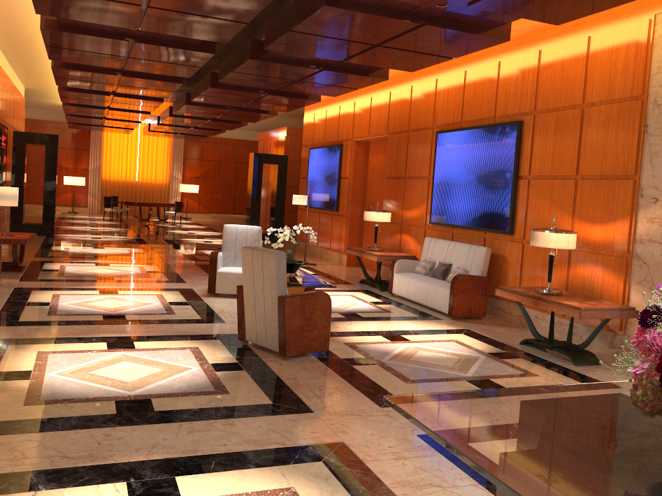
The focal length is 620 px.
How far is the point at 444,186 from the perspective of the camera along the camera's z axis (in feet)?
30.8

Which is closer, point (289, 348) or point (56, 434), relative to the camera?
point (56, 434)

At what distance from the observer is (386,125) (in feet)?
37.3

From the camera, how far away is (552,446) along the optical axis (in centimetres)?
196

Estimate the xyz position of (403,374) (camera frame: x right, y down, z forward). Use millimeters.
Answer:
(612, 1077, 5298)

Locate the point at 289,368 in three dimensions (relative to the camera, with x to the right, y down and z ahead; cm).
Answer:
(-35, 102, 525)

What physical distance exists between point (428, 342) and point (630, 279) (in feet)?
7.01

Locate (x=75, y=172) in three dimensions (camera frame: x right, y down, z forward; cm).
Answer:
(-1073, -319, 2594)

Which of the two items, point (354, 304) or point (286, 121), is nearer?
point (354, 304)

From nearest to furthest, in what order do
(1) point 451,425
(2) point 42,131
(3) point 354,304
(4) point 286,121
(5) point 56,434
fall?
(1) point 451,425 < (5) point 56,434 < (3) point 354,304 < (4) point 286,121 < (2) point 42,131

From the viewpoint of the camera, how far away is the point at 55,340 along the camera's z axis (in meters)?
5.63

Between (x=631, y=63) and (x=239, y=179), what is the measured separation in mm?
23447

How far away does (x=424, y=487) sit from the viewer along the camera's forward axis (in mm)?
3262

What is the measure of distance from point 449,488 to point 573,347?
353 centimetres

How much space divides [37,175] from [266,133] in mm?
10744

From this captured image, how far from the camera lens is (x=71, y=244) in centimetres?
1375

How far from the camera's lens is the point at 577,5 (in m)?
5.39

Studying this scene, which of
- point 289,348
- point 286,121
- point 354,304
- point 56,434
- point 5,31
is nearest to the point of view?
point 56,434

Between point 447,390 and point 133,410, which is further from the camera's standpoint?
point 447,390

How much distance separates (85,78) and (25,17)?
1352 millimetres

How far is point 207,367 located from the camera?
5.13 metres

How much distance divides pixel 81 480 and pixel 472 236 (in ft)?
21.9

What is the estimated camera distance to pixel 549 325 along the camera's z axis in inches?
290
